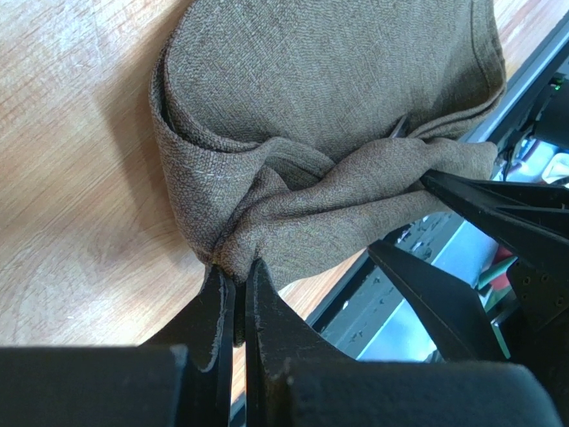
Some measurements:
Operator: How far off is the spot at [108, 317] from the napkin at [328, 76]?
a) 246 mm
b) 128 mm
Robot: b) 128 mm
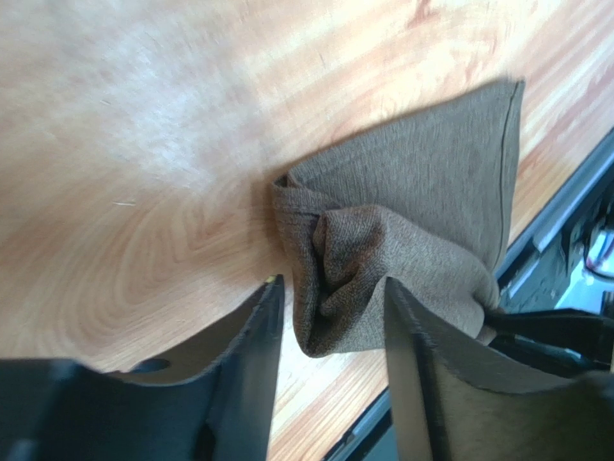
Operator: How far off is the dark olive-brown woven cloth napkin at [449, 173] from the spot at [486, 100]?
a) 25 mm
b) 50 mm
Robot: b) 50 mm
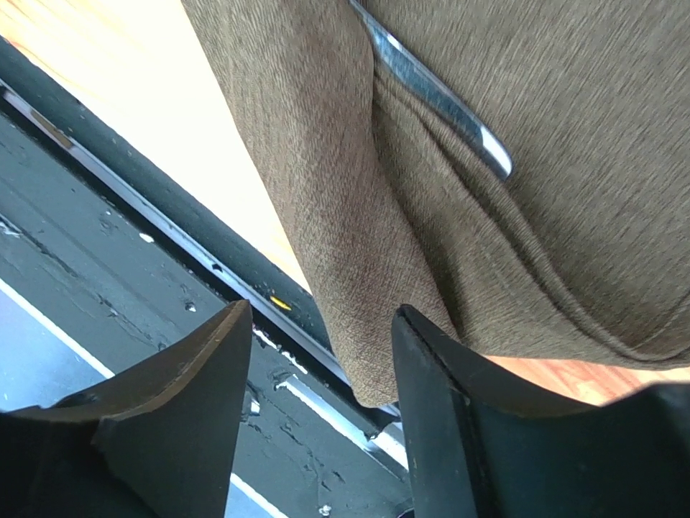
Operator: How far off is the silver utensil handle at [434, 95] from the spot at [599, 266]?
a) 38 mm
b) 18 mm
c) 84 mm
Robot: c) 84 mm
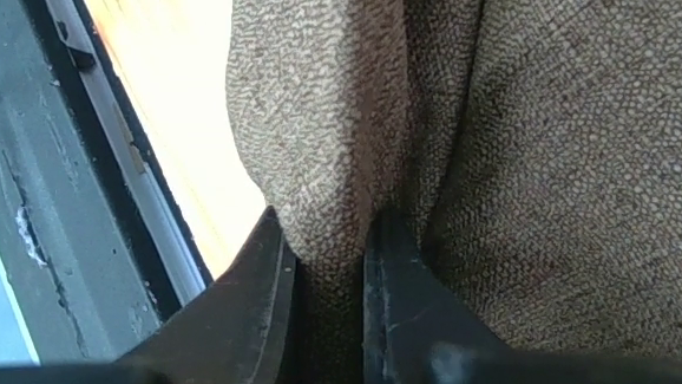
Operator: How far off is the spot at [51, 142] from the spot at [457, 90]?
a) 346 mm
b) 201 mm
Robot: b) 201 mm
